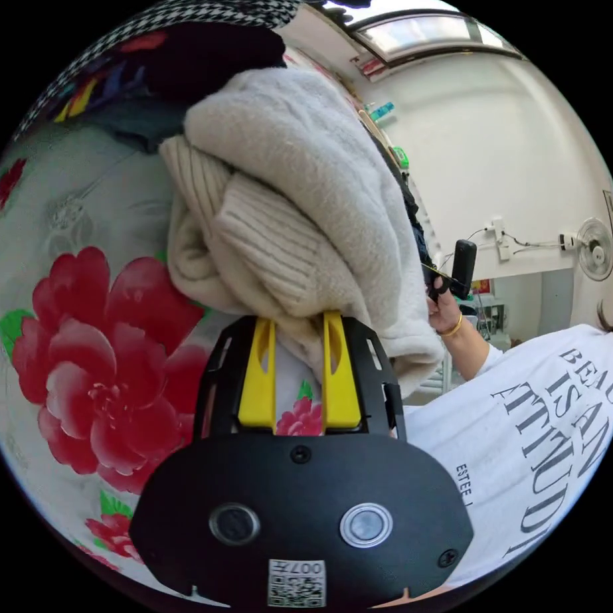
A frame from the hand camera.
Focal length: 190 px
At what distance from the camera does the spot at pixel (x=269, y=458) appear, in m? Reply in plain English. Seen from the camera, the spot at pixel (x=269, y=458) lies at a depth of 0.04m.
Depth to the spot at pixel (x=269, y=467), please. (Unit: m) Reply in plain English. Judging by eye, the spot at pixel (x=269, y=467) is 0.04m from the camera.
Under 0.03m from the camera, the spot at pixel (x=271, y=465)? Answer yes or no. No.
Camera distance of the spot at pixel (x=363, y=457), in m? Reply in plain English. The spot at pixel (x=363, y=457) lies at roughly 0.04m from the camera.
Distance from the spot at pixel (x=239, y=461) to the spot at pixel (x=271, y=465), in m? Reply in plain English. The distance of the spot at pixel (x=271, y=465) from the spot at pixel (x=239, y=461) is about 0.01m.
